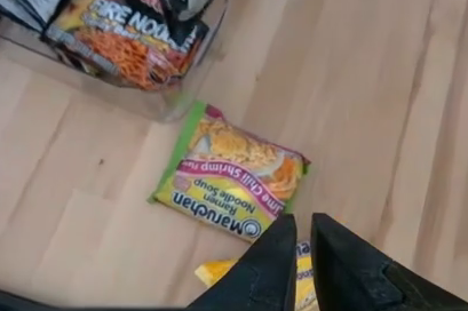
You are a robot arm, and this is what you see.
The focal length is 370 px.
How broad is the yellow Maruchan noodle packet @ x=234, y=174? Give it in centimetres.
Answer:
roughly 13.4 cm
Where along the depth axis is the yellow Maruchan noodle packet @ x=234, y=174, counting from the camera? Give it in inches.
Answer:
roughly 15.0 in
